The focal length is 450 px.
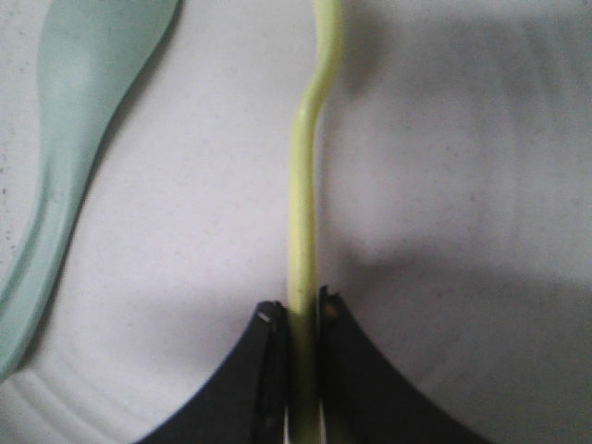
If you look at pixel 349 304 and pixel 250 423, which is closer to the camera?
pixel 250 423

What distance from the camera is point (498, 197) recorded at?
4.99 inches

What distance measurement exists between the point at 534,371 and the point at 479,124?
70 millimetres

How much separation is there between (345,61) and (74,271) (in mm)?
110

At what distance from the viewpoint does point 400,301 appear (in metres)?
0.132

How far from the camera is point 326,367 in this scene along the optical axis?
101 millimetres

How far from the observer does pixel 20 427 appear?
143 mm

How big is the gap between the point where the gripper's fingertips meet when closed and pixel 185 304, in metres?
0.047

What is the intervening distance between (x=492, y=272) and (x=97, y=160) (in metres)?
0.125

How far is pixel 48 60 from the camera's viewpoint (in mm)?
140

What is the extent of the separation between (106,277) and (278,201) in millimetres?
63

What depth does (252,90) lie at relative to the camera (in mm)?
139

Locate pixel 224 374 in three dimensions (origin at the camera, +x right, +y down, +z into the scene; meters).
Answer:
(-0.012, 0.029, 0.080)

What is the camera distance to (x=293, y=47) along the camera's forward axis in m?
0.136

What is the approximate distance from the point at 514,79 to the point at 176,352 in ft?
0.424

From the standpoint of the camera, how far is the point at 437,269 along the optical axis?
0.428 ft

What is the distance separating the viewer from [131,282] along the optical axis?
0.486 feet

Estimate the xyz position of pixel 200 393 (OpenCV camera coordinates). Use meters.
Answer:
(-0.015, 0.030, 0.075)

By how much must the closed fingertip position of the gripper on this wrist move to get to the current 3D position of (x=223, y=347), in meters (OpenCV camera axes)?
(-0.025, 0.011, 0.027)

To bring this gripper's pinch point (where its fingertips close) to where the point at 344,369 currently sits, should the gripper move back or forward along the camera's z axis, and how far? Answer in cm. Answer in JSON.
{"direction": "back", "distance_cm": 3.6}

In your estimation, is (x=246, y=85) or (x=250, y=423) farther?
(x=246, y=85)

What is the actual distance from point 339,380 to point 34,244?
11.7 centimetres

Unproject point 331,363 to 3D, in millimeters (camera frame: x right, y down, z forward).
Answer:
(8, 30, 91)

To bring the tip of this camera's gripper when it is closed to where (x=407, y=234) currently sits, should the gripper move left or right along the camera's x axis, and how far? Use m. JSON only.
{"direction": "right", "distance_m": 0.030}

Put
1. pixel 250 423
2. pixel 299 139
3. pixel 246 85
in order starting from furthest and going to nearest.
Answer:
pixel 246 85
pixel 299 139
pixel 250 423

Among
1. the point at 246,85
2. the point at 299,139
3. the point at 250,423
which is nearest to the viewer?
the point at 250,423

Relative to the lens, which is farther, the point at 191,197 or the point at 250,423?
the point at 191,197
